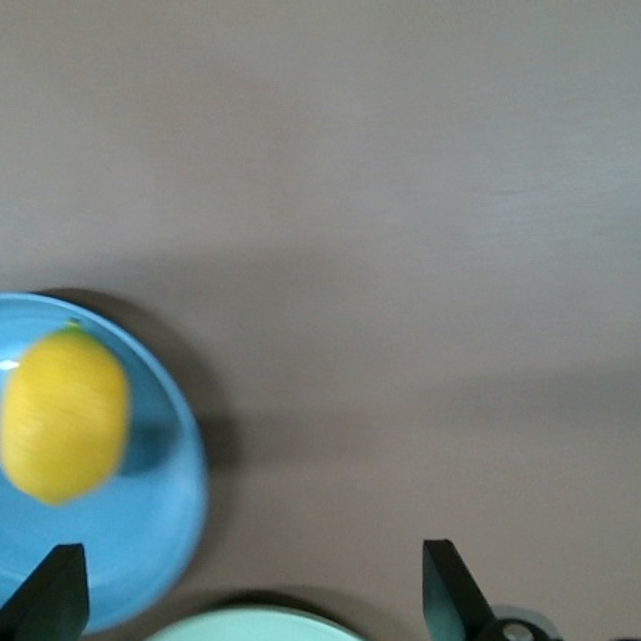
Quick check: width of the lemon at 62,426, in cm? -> roughly 7 cm
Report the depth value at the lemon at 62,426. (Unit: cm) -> roughly 27 cm
